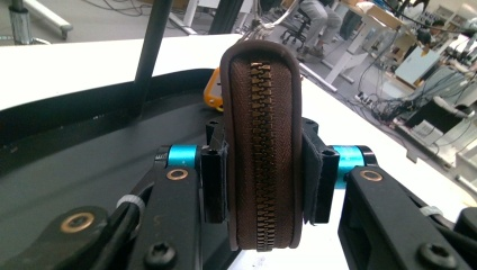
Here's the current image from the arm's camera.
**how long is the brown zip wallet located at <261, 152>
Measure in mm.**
80 millimetres

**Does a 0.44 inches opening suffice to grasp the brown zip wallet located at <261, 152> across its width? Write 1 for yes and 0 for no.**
0

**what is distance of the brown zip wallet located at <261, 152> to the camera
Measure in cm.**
9.2 centimetres

